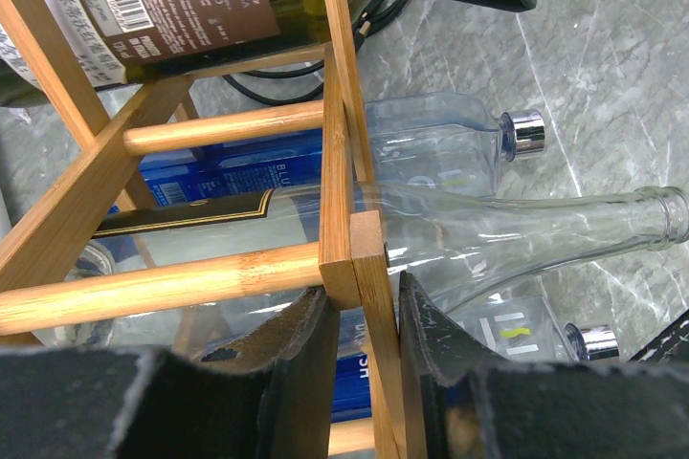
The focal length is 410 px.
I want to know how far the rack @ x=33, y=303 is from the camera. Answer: 113 millimeters
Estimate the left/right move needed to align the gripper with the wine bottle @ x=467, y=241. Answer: 42 millimeters right
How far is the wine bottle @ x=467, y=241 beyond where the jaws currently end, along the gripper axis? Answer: 38 millimeters
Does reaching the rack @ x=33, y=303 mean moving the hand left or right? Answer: left
